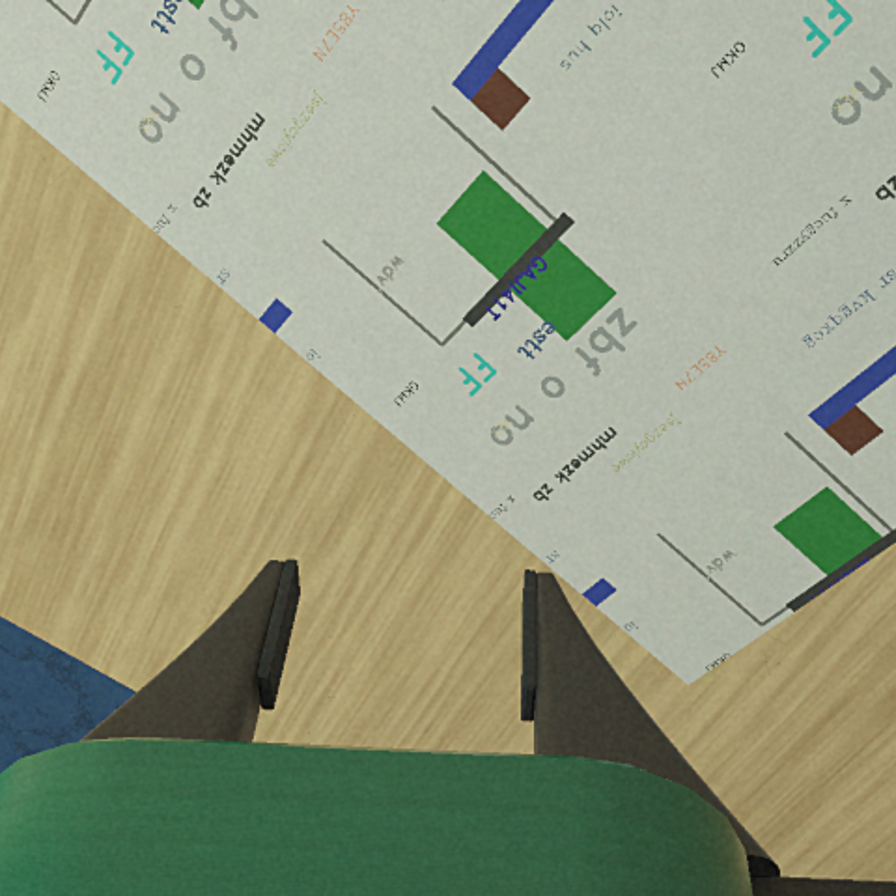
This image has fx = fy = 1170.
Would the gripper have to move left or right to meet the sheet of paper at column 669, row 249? Hmm, right.
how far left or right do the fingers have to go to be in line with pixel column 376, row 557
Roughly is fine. Something like 3 cm left.
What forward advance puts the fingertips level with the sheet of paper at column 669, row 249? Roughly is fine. About 17 cm, forward only.
